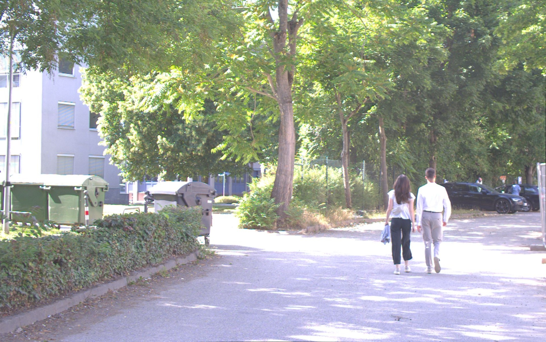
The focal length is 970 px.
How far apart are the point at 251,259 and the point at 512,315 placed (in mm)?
7058

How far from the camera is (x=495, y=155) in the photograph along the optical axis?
52.5m

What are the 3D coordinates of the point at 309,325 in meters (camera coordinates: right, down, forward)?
(0.42, 1.68, 10.47)

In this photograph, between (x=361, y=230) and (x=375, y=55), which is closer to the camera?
(x=361, y=230)

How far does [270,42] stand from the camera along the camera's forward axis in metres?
27.0

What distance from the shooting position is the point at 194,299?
12.1m

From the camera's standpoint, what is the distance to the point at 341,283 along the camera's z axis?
14.8m

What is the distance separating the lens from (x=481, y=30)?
119 feet

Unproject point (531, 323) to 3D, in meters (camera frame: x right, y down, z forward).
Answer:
(3.05, 1.80, 11.41)

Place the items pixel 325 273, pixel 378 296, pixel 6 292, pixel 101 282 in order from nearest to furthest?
1. pixel 6 292
2. pixel 101 282
3. pixel 378 296
4. pixel 325 273

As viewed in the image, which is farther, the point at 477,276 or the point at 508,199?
the point at 508,199

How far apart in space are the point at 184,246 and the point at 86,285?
17.8 ft

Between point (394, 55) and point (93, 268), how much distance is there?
20314 millimetres

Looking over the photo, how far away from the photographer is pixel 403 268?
653 inches

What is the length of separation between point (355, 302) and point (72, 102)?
47.6 m

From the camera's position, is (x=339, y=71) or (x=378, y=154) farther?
(x=378, y=154)

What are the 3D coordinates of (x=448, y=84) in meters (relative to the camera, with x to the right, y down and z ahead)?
(6.67, -3.10, 36.60)

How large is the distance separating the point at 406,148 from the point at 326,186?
16650 millimetres

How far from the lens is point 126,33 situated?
12398 millimetres

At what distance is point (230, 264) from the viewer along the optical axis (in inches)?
672

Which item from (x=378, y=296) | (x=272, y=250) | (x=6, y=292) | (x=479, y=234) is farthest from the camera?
(x=479, y=234)

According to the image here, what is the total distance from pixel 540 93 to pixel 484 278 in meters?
24.0

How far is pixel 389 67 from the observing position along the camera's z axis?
103ft
